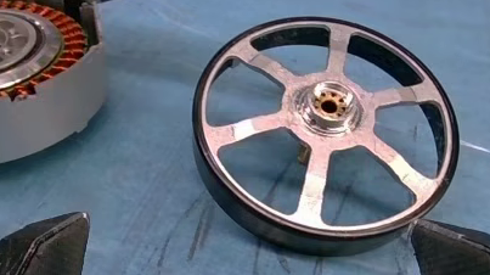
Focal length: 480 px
Grasp planning: width of the silver spoked rotor located at 327,110? Roughly is fine. Tell me briefly. Answer: The silver spoked rotor located at 327,110: about 8 centimeters.
